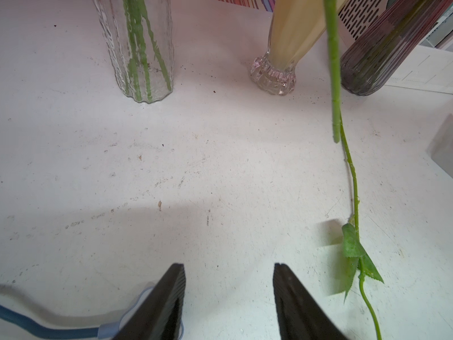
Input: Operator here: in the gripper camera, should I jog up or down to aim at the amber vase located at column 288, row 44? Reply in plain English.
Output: Aiming the end effector at the amber vase located at column 288, row 44 requires, in the camera image, a move up.
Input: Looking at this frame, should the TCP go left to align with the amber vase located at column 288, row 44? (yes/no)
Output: no
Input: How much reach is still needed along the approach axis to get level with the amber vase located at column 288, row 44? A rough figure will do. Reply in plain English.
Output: The approach depth from the fingertips to the amber vase located at column 288, row 44 is about 0.27 m.
